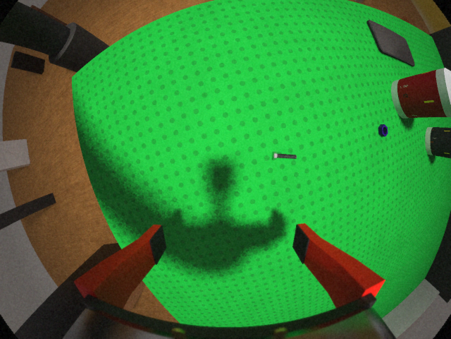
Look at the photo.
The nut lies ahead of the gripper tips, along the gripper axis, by 6.6 centimetres.
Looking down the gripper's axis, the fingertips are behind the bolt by 6.6 centimetres.
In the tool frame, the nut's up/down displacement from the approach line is 10.3 centimetres up.
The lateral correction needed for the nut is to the right.
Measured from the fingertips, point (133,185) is 14.4 centimetres away.
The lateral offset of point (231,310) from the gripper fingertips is 0.6 centimetres to the right.
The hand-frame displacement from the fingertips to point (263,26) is 4.3 centimetres to the right, 22.4 centimetres up and 7.0 centimetres forward.
